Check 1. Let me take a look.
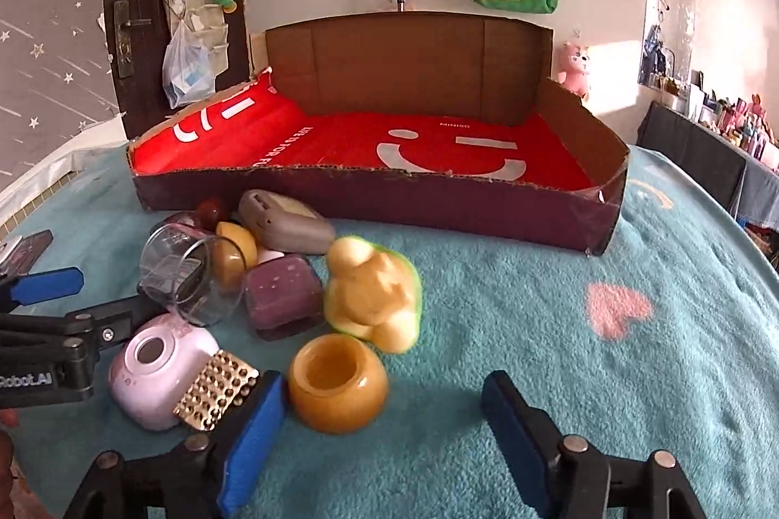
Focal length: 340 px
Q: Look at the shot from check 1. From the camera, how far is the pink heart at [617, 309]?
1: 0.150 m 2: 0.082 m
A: 1
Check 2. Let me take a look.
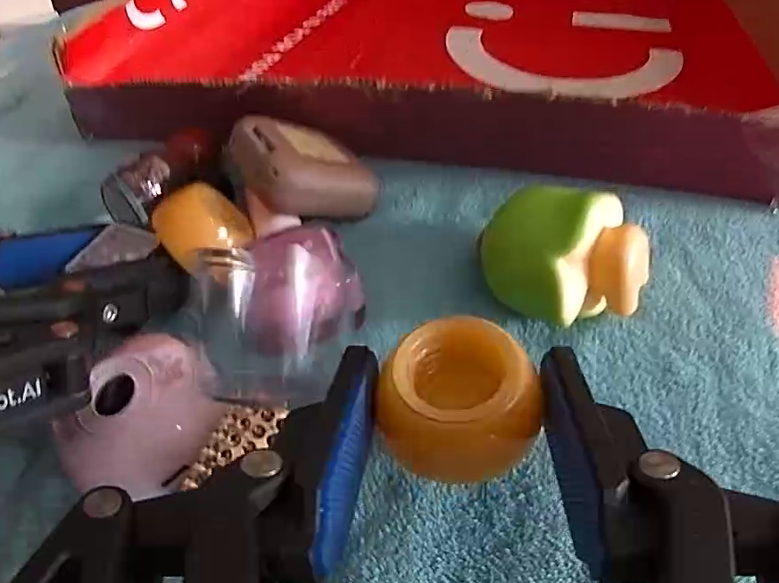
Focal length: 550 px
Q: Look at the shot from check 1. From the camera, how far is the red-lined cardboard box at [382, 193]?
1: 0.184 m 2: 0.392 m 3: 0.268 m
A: 1
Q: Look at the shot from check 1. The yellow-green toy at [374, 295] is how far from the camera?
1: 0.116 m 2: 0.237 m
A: 1
